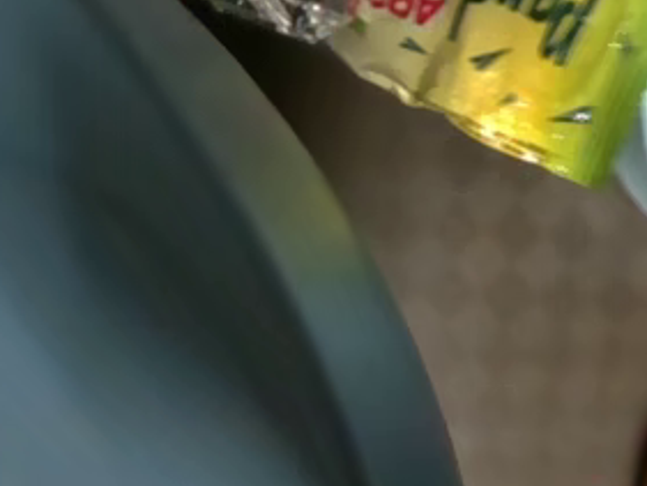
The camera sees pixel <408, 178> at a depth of 19.6 centimetres.
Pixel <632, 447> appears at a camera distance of 22.1 centimetres.
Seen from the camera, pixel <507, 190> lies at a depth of 20.1 centimetres.
